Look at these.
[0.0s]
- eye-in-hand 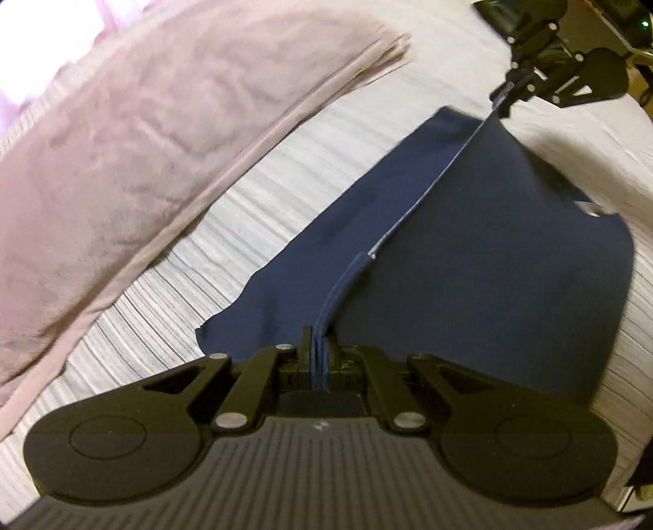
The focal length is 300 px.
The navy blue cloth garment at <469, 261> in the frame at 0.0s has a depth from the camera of 26 centimeters.
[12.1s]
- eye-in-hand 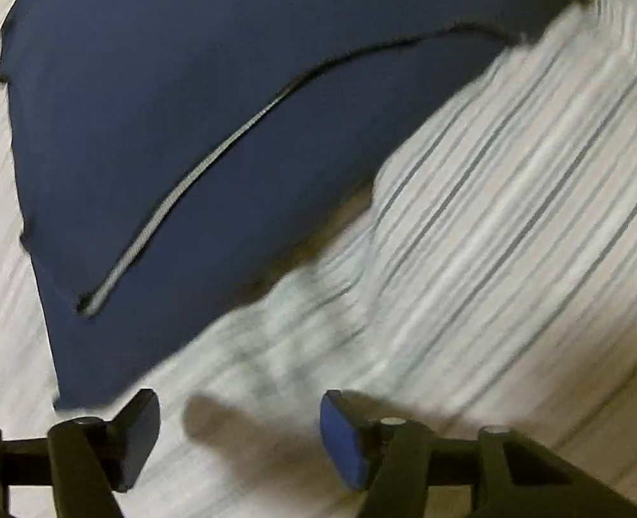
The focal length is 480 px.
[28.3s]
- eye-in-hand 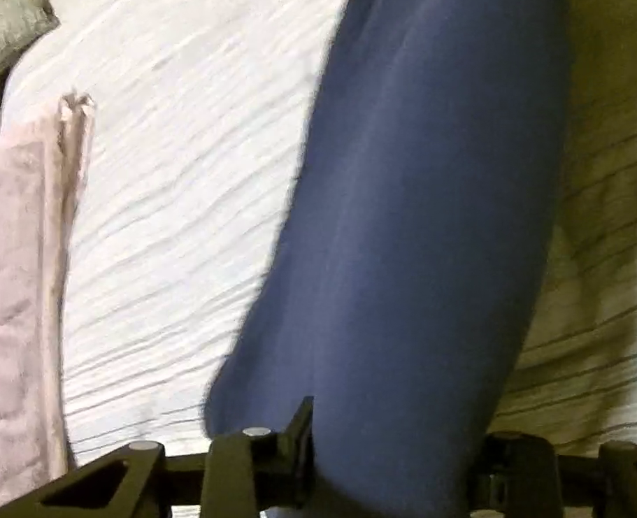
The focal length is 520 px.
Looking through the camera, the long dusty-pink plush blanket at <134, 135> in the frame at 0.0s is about 24 centimeters away.
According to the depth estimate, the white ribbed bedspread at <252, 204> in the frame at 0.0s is 28 centimeters from the camera.
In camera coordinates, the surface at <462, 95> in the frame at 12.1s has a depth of 16 centimeters.
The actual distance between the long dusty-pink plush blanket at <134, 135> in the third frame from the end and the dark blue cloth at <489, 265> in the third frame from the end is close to 37 centimeters.
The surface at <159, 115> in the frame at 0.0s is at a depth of 25 centimeters.
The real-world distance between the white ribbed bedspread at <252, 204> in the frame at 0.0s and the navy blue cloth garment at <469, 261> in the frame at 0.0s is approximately 21 centimeters.
